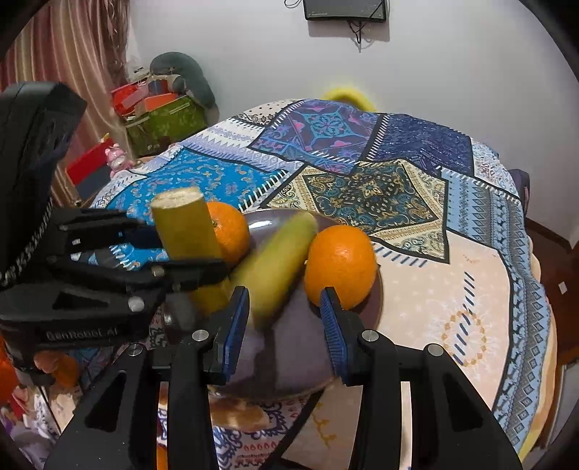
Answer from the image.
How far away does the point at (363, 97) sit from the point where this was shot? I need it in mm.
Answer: Approx. 943 mm
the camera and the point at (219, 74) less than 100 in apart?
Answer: Yes
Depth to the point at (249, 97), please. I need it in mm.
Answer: Approx. 1198 mm
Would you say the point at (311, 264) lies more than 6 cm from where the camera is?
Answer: Yes
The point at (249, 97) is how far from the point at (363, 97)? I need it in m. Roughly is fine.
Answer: Approx. 0.70 m
